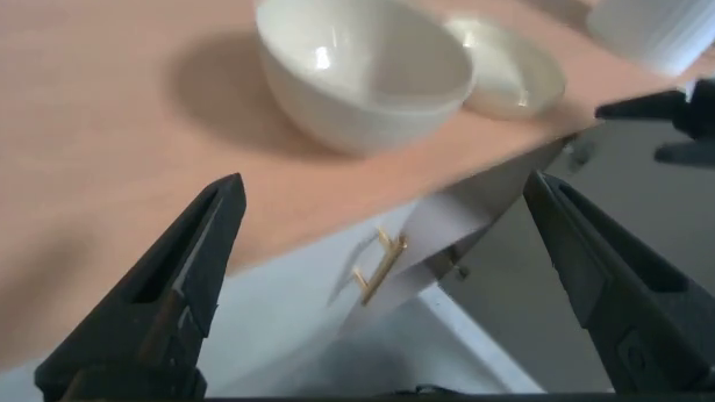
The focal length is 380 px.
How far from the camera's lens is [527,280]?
0.78 m

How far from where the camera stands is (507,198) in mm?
739

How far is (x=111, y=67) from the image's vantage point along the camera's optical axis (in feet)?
0.81

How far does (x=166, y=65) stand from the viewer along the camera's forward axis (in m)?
0.26

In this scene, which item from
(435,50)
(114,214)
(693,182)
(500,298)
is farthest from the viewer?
(500,298)

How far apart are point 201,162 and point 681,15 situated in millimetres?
610

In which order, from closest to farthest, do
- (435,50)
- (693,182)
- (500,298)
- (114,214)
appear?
(114,214)
(435,50)
(693,182)
(500,298)

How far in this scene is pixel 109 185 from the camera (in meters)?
0.20

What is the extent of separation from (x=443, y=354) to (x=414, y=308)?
14.5 cm

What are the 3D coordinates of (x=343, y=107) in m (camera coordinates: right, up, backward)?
(-0.007, 0.048, -0.197)

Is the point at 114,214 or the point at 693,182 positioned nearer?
the point at 114,214

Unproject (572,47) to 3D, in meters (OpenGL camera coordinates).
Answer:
(0.281, 0.201, -0.492)

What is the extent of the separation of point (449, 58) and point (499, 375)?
104.2cm

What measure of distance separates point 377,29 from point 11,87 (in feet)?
0.78

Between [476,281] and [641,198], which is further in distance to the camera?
[476,281]

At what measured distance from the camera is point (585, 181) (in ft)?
2.02

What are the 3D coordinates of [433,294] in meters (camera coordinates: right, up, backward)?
(0.220, -0.272, -1.106)

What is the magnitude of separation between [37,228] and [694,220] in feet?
2.30

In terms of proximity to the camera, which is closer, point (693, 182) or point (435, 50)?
point (435, 50)

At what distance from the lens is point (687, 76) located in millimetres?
551

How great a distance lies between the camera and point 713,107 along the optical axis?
12.30 inches

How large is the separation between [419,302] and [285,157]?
3.041ft

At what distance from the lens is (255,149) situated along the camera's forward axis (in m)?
0.24
